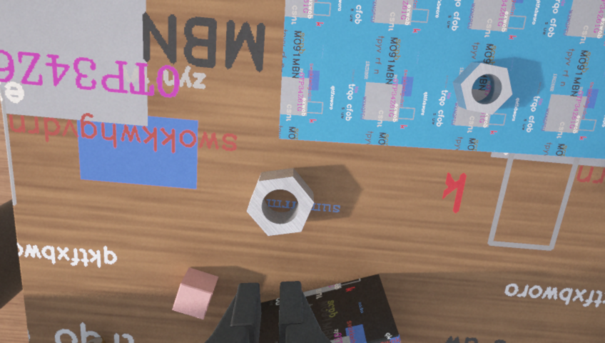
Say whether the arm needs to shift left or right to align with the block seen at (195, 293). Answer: left
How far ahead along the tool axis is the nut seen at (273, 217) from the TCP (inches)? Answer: 4.4in
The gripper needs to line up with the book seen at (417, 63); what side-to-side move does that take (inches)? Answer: 3.3in right
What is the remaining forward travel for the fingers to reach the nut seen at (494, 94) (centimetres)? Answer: 8.4cm
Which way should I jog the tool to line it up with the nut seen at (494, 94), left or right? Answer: right
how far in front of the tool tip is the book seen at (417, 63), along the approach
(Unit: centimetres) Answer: 9.4cm
